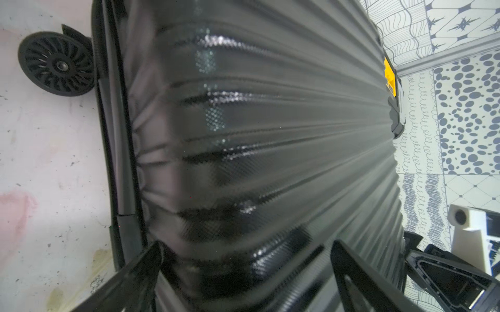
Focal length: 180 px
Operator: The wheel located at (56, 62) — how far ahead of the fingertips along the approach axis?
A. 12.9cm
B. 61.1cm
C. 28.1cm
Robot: A.
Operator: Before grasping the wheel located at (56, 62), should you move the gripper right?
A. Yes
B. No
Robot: B.
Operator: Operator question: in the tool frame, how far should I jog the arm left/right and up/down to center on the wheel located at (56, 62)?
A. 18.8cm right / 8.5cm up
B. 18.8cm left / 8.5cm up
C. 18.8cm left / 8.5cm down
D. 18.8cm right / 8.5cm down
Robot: B.
